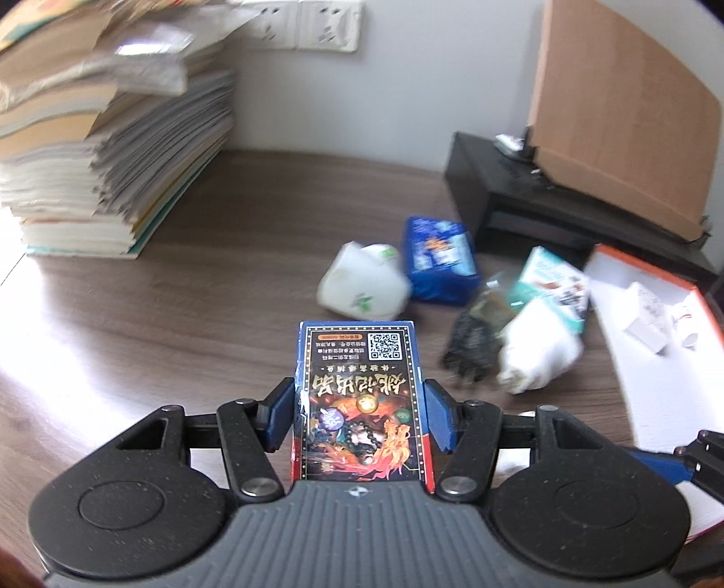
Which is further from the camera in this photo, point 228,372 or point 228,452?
point 228,372

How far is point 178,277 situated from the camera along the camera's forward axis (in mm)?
273

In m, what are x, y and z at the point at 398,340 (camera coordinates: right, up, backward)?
(0.018, -0.015, -0.157)

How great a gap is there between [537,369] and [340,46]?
0.46 m

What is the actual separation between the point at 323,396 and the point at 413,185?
375 millimetres

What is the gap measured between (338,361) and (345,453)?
0.04 m

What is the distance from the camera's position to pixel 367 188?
0.41 metres

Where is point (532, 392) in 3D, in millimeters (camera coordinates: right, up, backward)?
(136, -66, -236)

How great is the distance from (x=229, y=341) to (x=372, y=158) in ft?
1.25

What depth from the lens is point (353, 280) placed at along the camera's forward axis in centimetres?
23.2

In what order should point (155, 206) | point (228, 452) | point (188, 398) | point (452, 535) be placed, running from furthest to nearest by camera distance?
point (155, 206)
point (188, 398)
point (228, 452)
point (452, 535)

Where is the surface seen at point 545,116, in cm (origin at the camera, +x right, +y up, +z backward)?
(21.3, 22.1, -29.7)

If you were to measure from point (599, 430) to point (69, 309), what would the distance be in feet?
1.59

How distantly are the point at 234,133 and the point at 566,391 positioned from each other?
1.836 ft

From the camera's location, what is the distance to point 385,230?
354mm

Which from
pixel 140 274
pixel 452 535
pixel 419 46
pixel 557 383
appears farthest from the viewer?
pixel 419 46

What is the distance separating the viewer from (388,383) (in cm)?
14.3

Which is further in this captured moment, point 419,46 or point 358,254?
point 419,46

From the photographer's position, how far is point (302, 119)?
1.468ft

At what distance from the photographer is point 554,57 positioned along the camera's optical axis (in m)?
0.26

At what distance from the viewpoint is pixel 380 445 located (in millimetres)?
126

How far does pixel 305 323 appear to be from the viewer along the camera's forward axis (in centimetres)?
16.1

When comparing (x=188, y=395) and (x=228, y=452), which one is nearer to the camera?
(x=228, y=452)
